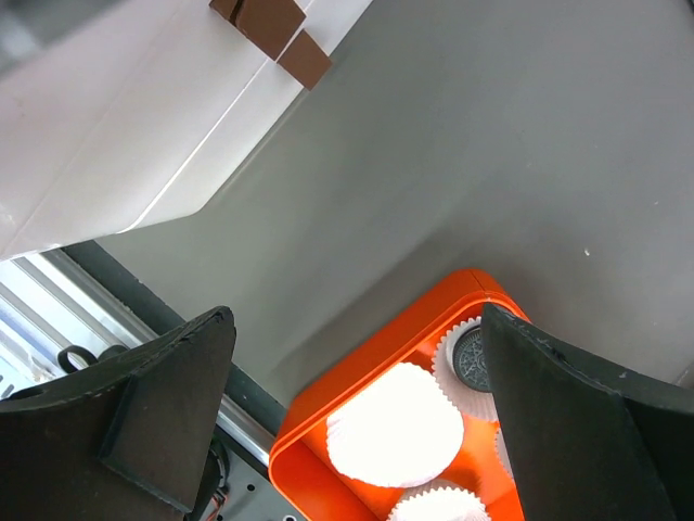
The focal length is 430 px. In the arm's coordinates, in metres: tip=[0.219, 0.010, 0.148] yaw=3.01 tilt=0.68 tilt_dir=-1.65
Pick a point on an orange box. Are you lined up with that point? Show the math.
Orange box: pixel (323, 494)
Where the gripper would land if lowered straight down: (367, 251)
Error right in the picture ≈ -0.030 m
Error up in the picture ≈ -0.168 m
Picture right, in the arm's axes = (cos(yaw), sin(yaw)) = (cos(3.01), sin(3.01)) = (-0.991, 0.131)
Picture up, in the arm's axes = (-sin(yaw), cos(yaw)) = (-0.131, -0.991)
Move = error right × picture right + error up × picture up = -0.030 × (-0.991, 0.131) + (-0.168) × (-0.131, -0.991) = (0.052, 0.163) m
Target = tip + move = (0.219, 0.010) + (0.052, 0.163) = (0.271, 0.173) m
Distance to move = √(0.052² + 0.163²) = 0.171 m
Lined up (within 0.02 m)? 0.171 ≥ 0.02, so no
